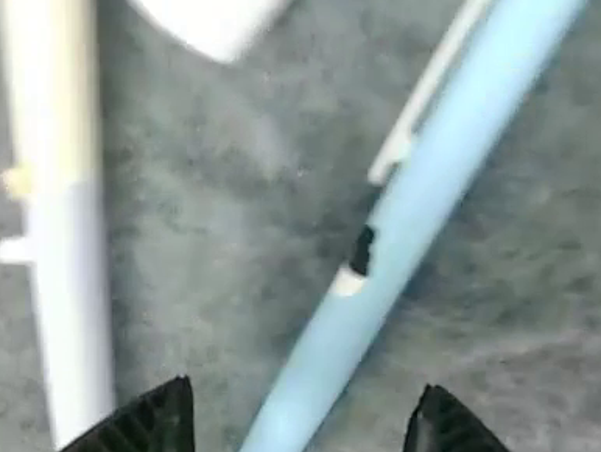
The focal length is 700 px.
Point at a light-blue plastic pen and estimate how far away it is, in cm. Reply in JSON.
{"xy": [424, 184], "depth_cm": 11.1}
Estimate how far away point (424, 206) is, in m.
0.112
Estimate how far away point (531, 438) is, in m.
0.140
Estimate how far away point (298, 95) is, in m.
0.112
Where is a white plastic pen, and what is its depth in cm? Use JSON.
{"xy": [52, 153], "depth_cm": 11.0}
